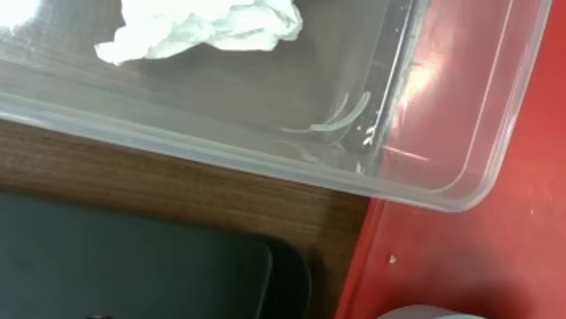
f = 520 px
1. Give the depth of the point at [538, 82] relative to the camera. Measure in metres. Leave out the unit.
0.311
2. Need to know if the point at [47, 136] is further from the camera than the point at [445, 297]. Return a boolean.
False
3. From the point at [214, 230], how far is the point at [445, 297]? Measure in metres. Leave out the unit.
0.149
4. distance camera the point at [383, 110]
Measure in metres. Leave out the unit.
0.284
5. The point at [383, 110] is how far from the point at [538, 82]? Measure in metres. Leave out the unit.
0.113
6. Determine the distance from the point at [241, 297] to the point at [47, 136]. Measure in metres. Leave out the unit.
0.121
7. The point at [241, 297] — depth? Measure in metres. Leave out the unit.
0.279
